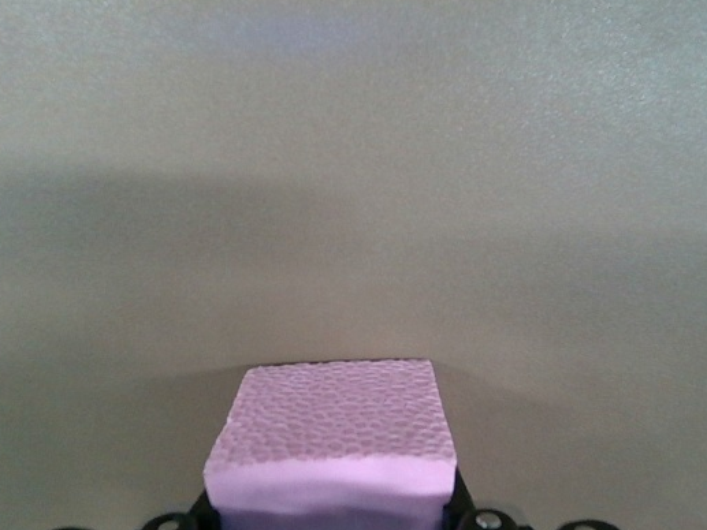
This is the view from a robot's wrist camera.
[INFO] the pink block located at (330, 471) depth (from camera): 117 millimeters
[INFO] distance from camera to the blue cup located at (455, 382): Blue cup not found
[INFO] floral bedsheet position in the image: No floral bedsheet in this image
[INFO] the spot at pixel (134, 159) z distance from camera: 164 millimeters
